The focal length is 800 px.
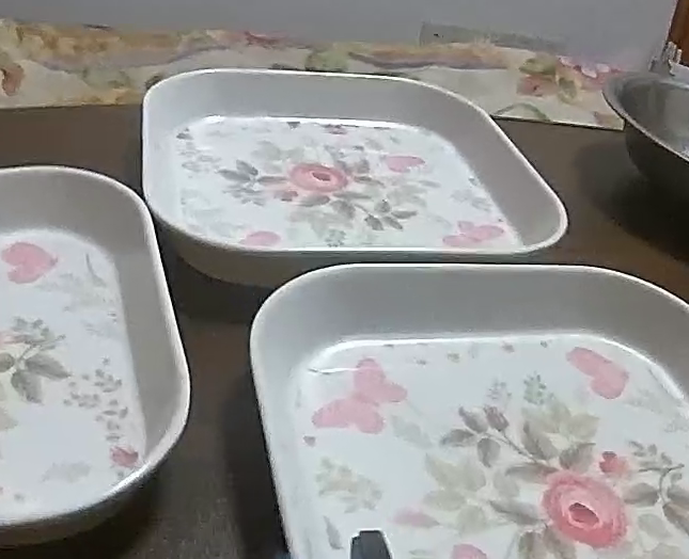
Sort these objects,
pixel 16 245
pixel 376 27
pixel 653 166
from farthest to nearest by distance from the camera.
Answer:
1. pixel 376 27
2. pixel 653 166
3. pixel 16 245

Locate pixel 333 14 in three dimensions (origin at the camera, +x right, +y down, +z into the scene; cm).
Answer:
(-2.6, -68.6, 197.1)

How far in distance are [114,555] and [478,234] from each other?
0.18 meters

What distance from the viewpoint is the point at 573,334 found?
0.23 metres

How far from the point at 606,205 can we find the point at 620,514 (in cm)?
19.3

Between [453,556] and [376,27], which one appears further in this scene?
[376,27]

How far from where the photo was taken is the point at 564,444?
19.5 cm

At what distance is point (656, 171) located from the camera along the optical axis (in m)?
0.32

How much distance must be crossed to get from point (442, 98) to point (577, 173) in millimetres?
74

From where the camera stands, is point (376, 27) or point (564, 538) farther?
point (376, 27)

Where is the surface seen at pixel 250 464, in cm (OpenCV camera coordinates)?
(-2.3, 4.5, 18.8)

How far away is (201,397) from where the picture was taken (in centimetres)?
20.5

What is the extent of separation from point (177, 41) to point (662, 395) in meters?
1.13

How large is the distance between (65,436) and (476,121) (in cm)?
22.5

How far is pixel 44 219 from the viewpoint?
0.25 metres

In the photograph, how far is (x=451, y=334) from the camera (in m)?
0.22

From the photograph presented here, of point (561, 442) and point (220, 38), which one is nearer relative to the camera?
point (561, 442)

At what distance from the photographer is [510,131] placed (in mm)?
389

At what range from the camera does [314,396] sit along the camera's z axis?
0.646ft

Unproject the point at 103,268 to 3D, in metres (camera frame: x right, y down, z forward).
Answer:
(-0.073, -0.004, 0.235)

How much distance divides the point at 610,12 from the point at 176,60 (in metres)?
1.43

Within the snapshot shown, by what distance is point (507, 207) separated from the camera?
0.992ft

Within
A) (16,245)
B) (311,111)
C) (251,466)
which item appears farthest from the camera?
(311,111)
